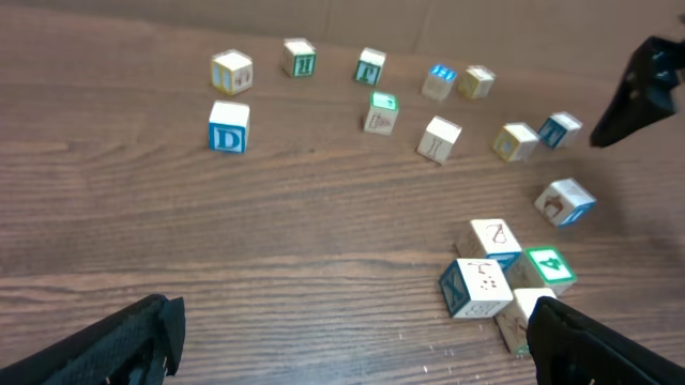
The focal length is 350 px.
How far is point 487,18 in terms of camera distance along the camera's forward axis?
21.15 inches

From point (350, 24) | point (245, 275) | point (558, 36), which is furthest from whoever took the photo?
point (558, 36)

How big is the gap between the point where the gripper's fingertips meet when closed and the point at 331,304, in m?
0.133

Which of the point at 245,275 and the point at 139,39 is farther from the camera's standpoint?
the point at 139,39

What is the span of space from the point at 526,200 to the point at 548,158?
10.4cm

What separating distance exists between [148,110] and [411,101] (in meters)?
0.294

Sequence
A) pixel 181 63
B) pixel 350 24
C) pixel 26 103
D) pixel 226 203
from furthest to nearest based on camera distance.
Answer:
pixel 350 24
pixel 181 63
pixel 26 103
pixel 226 203

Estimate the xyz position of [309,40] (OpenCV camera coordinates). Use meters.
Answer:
(-0.050, -0.226, 0.510)

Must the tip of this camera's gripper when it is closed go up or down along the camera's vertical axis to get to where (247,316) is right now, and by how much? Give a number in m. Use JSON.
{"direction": "down", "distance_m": 0.039}

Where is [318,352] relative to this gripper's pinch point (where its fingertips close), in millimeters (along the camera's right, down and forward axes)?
(-14, 58, 105)

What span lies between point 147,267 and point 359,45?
0.442 meters

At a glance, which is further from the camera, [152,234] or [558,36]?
[558,36]

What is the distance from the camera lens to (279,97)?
1.253 ft

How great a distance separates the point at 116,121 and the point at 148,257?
0.495 ft

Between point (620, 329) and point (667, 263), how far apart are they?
12.1 cm

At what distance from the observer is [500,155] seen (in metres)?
0.389

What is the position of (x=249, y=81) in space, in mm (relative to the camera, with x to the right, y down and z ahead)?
(-102, -121, 376)

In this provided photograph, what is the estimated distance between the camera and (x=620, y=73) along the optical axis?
0.663 m

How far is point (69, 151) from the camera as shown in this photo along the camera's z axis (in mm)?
266

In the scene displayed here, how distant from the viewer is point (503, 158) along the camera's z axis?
0.386 meters

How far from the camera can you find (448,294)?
238 mm

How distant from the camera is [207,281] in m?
0.215

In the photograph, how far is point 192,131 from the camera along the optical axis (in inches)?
12.27

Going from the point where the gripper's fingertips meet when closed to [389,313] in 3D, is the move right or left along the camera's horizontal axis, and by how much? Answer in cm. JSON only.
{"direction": "right", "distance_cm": 3.0}

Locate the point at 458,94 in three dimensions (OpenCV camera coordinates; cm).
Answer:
(15.9, -13.8, 48.1)

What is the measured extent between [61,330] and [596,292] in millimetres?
364

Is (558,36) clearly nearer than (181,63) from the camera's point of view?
No
